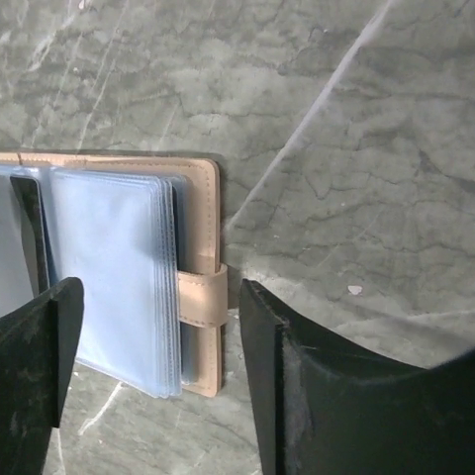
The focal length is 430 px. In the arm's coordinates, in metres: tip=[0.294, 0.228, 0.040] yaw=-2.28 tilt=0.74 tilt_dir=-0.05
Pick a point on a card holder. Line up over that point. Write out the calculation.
Card holder: pixel (202, 282)
Going straight down, the gripper lands at: (191, 267)
Offset right in the picture ~ 0.006 m
Offset up in the picture ~ -0.004 m
Picture right, in the arm's axes = (cos(yaw), sin(yaw)) = (cos(-2.28), sin(-2.28)) = (-0.651, -0.759)
Picture up, in the arm's axes = (-sin(yaw), cos(yaw)) = (0.759, -0.651)
Move = offset right * picture right + offset up * picture up = 0.006 * (-0.651, -0.759) + (-0.004) * (0.759, -0.651) = (-0.007, -0.002) m
New position = tip + move = (0.294, 0.228) + (-0.007, -0.002) = (0.287, 0.226) m
Distance to move = sqrt((-0.007)**2 + (-0.002)**2) = 0.007 m
Already lined up (within 0.02 m)? 0.007 < 0.02, so yes
